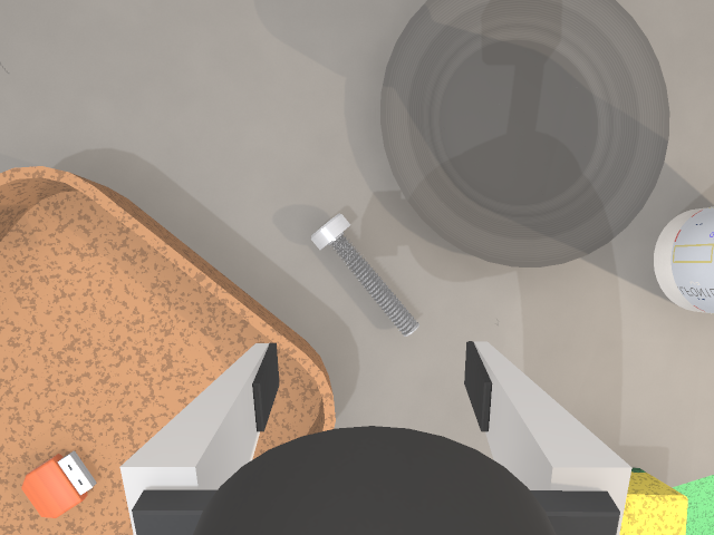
The plate at 524,125 appears at a camera distance of 29.7 cm.
As far as I can tell, the bolt at 365,273 is 27.6 cm from the camera.
The actual distance between the plate at 524,125 and the tray at 117,343 is close to 27.2 cm.
From the viewpoint, the point at 594,375 is farther than the plug at 58,485 by approximately 4.6 cm.
In camera coordinates, the point at 271,207 has a depth of 28.4 cm.
